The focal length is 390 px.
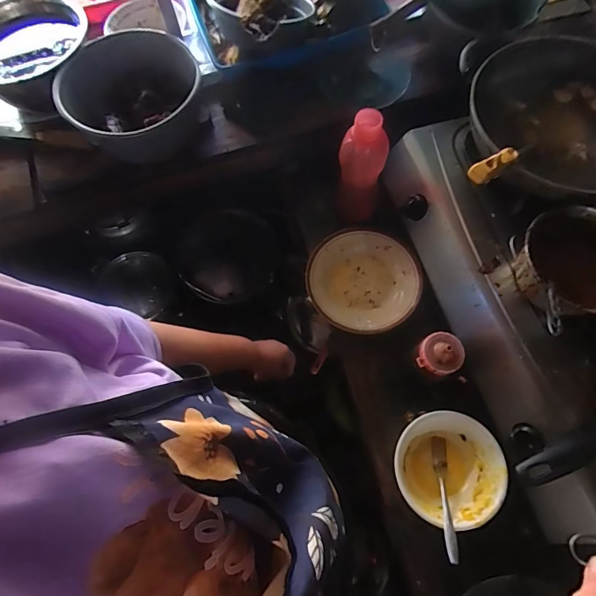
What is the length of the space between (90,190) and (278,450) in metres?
0.658

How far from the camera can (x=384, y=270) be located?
751 millimetres

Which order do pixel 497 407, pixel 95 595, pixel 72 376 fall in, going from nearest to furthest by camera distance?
pixel 95 595 → pixel 72 376 → pixel 497 407

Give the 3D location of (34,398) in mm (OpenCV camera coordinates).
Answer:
(-136, 52, 204)

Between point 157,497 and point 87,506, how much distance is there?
3.8 centimetres

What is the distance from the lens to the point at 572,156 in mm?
633

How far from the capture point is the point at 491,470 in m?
0.592

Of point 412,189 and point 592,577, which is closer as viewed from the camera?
point 592,577

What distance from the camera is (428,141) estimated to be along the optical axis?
73.3cm

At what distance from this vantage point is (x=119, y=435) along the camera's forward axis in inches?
8.62

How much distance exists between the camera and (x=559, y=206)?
1.867 ft

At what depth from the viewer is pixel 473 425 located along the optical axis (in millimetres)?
612

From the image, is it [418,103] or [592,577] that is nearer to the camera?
[592,577]

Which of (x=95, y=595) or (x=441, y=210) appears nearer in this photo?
(x=95, y=595)

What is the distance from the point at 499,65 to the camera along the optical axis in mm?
616

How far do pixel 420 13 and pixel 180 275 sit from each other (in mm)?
1009

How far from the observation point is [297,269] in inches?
52.58

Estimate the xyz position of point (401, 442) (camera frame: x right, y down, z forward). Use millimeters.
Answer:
(158, 219, 598)

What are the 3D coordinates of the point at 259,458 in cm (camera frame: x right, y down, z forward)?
(-2.9, 12.4, 30.4)

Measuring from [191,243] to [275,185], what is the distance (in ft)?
1.490

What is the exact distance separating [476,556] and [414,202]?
1.939 feet

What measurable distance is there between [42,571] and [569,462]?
1.666 ft

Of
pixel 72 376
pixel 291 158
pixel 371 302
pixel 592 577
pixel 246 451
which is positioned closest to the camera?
pixel 72 376
